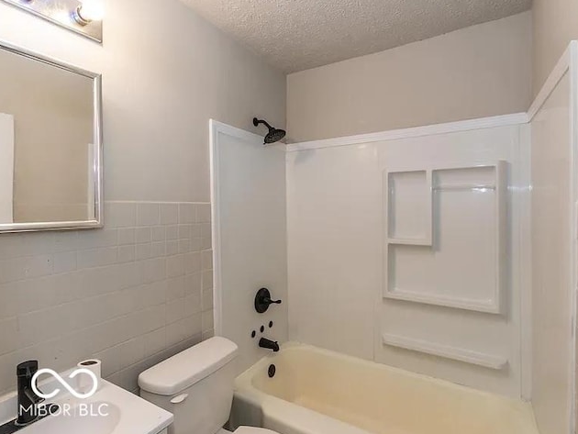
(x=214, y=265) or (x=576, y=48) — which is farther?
(x=214, y=265)

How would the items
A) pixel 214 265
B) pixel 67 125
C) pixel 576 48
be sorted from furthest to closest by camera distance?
pixel 214 265 → pixel 67 125 → pixel 576 48

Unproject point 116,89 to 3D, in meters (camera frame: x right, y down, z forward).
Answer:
(-0.69, -0.51, 1.28)

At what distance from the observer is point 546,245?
129cm

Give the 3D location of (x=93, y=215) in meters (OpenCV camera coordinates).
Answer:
(-0.73, -0.01, 1.19)

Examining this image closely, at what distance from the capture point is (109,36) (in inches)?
49.3

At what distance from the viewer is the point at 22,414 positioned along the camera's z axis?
96 centimetres

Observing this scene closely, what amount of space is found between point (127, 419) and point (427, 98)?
2.07 metres

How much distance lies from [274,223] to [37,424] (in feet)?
5.12

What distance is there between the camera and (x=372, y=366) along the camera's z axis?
204 cm

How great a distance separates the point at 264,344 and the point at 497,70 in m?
2.09

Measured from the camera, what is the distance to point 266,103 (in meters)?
2.16

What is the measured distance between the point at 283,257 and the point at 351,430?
120cm

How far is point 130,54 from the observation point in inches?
52.4

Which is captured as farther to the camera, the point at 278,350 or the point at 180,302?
the point at 278,350

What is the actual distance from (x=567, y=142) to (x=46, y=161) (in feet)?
5.52

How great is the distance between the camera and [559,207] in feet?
3.57

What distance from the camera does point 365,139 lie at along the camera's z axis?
2064mm

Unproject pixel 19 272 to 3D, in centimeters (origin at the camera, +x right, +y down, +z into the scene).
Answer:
(-85, 18, 101)

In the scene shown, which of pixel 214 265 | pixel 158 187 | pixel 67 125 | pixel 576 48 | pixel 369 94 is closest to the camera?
pixel 576 48

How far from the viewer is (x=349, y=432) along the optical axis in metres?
1.35

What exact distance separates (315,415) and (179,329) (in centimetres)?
76

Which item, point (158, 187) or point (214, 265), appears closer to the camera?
point (158, 187)
